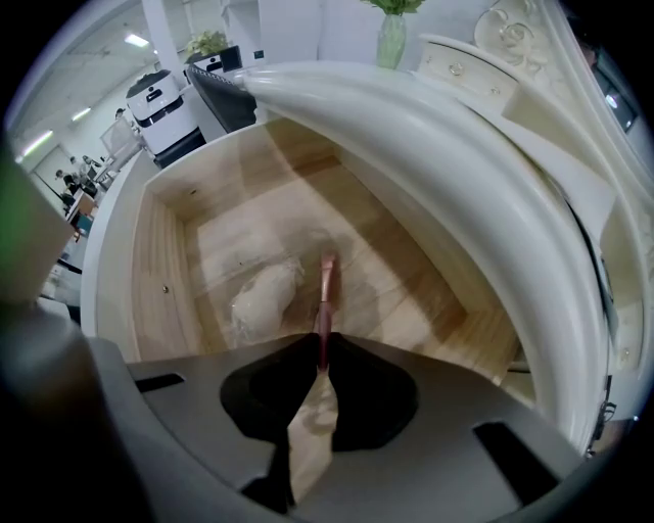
(1) quick q: pixel (237, 344) under 11 inches from the cam? Return JSON.
Solution: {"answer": true}
(2) Can you see the drawer floor? Return JSON.
Solution: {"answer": true}
(3) In this picture, how far from the camera is pixel (302, 287), in inches? Return JSON.
Solution: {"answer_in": 5.6}
